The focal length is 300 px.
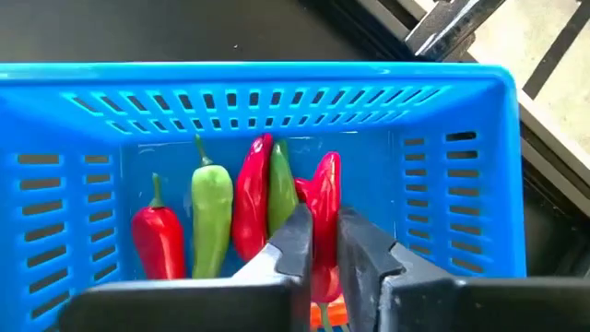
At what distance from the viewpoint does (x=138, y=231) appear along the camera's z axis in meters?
0.11

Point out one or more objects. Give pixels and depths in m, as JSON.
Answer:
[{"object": "red pepper", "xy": [324, 199], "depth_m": 0.106}]

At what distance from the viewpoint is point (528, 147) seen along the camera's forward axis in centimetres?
14.9

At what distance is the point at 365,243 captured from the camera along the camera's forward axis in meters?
0.08

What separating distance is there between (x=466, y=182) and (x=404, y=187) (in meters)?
0.03

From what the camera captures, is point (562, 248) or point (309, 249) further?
point (562, 248)

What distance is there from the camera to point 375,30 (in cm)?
14.1

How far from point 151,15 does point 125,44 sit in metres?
0.02

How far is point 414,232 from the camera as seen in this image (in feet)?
0.47

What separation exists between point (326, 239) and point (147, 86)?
0.233 ft

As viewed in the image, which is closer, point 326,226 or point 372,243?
point 372,243

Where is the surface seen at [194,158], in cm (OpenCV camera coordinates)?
(-4.6, -0.4, 13.1)

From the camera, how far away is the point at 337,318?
129 millimetres

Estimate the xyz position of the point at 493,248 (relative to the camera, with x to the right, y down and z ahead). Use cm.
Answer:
(6.8, 2.9, 10.4)

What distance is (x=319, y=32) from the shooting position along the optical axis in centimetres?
14.6

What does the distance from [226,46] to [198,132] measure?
0.04 meters

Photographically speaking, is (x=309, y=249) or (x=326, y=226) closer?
(x=309, y=249)

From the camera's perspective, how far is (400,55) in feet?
0.47
